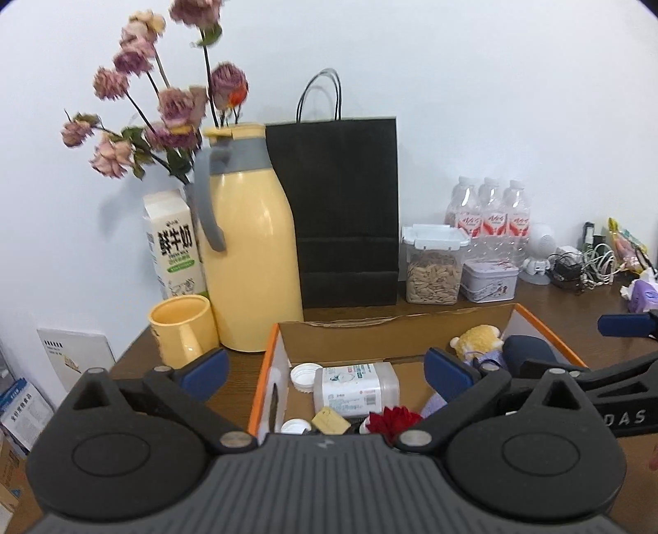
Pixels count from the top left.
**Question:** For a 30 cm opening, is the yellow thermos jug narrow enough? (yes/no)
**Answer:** Yes.

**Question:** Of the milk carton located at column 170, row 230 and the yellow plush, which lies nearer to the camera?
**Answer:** The yellow plush.

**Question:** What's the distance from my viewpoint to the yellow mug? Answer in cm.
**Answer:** Approx. 36 cm.

